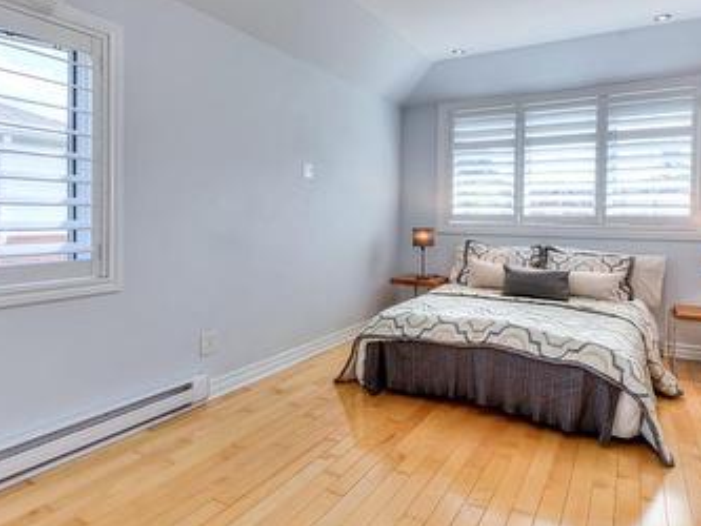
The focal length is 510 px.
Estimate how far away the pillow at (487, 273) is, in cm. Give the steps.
Opposite edges: (466, 274), (504, 274)
Actual span ~ 33.1 cm
Span in the image = 504 - 466 = 38 px
Depth = focal length * actual span / span in the image = 510 * 33.1 / 38 = 444.2 cm
